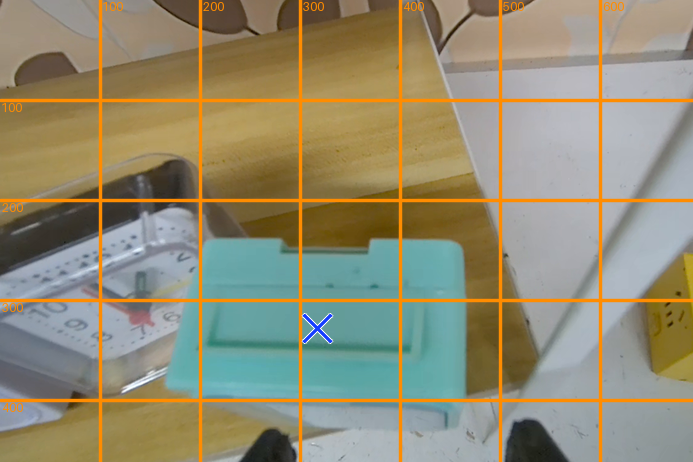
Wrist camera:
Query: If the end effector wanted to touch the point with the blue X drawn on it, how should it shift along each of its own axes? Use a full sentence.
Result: Relative to the gripper's fingertips, the point with the blue X drawn on it is positioned 0.6in left, 1.2in up and 0.1in forward.
